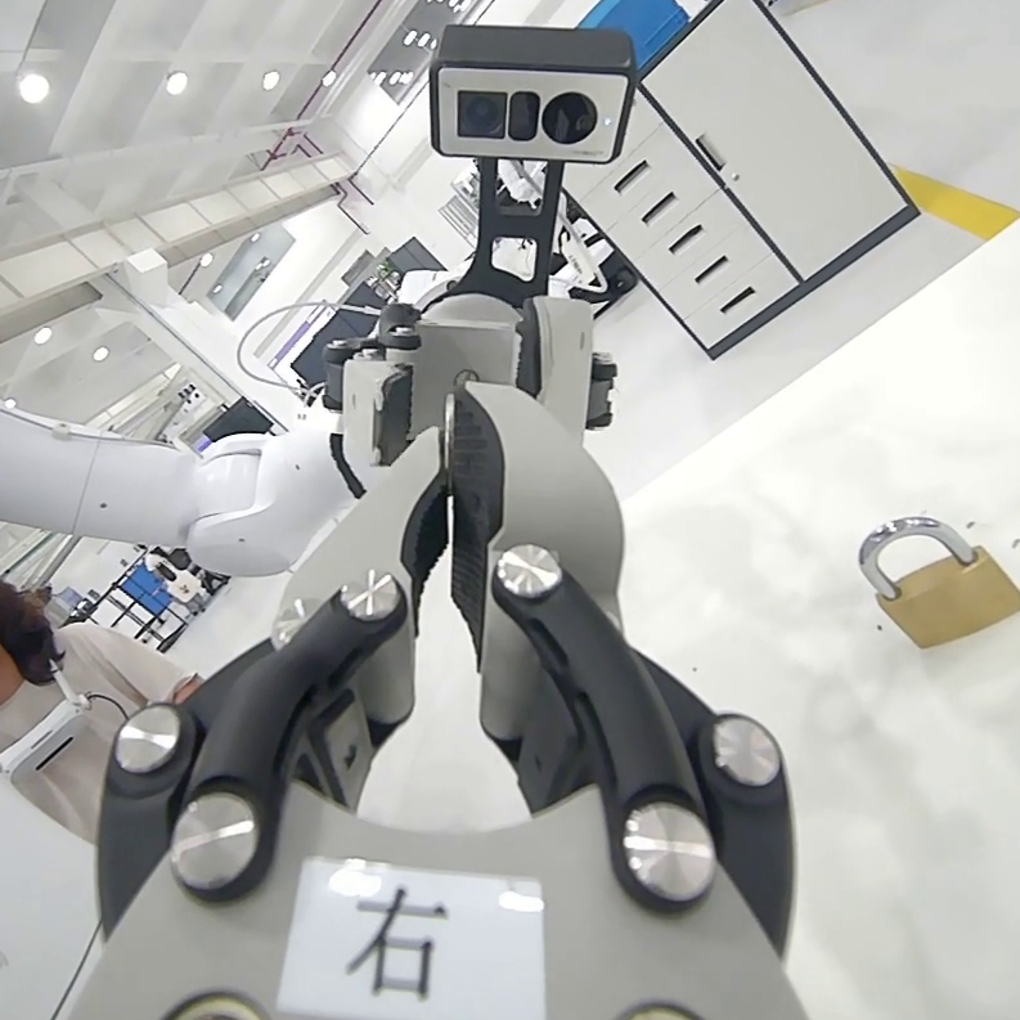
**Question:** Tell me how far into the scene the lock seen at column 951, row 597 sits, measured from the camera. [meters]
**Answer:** roughly 0.23 m

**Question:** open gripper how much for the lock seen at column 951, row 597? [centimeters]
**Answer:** roughly 4 cm

